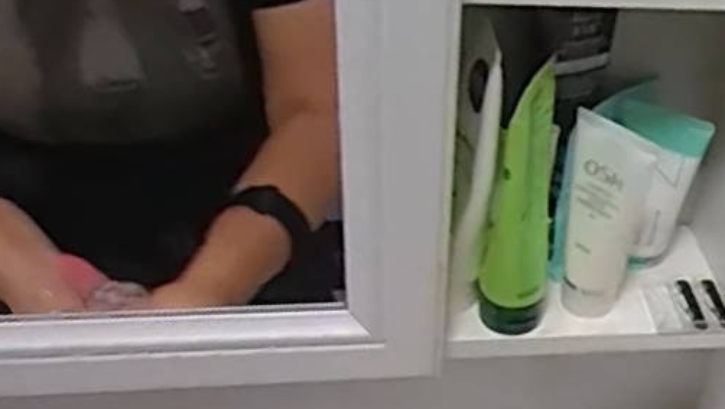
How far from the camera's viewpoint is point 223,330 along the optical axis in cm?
46.7

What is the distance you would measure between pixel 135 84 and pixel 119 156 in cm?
6.6

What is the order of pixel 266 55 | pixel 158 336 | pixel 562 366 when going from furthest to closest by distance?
pixel 266 55 → pixel 562 366 → pixel 158 336

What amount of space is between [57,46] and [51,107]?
53 mm

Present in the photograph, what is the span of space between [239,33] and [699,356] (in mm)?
457

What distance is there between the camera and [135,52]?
76.8 cm

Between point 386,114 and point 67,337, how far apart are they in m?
0.192

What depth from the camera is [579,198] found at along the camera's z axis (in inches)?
19.21

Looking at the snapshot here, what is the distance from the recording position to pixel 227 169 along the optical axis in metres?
0.825

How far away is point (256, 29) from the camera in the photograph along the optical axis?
2.606 feet

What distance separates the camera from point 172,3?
761 millimetres

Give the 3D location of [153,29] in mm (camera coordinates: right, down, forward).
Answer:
(-158, -134, 765)

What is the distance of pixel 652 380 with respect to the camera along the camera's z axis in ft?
2.288

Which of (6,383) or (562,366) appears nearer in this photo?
(6,383)

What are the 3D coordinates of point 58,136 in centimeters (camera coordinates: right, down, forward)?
(-24.0, -5.2, 79.6)

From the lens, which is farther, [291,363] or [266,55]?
[266,55]

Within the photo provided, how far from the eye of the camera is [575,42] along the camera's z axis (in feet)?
1.586

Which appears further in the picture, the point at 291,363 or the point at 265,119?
the point at 265,119

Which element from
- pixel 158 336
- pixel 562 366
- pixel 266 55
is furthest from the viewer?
pixel 266 55

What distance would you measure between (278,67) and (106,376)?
395 mm

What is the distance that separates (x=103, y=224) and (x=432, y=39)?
0.502 meters

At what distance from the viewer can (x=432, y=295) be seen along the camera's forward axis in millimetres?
462

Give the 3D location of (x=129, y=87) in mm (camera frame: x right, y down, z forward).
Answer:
(-182, -91, 783)
